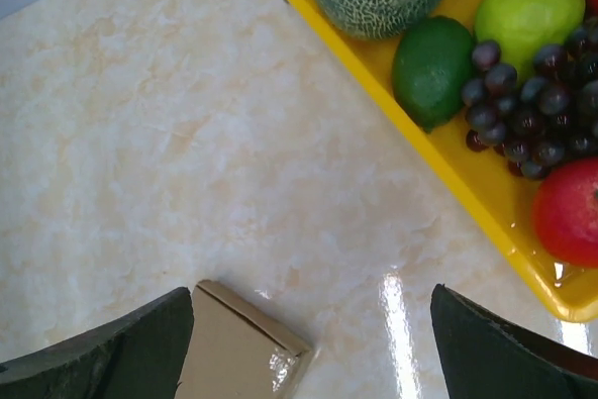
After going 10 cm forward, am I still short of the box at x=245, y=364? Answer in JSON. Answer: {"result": false}
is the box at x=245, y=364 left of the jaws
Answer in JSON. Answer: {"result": true}
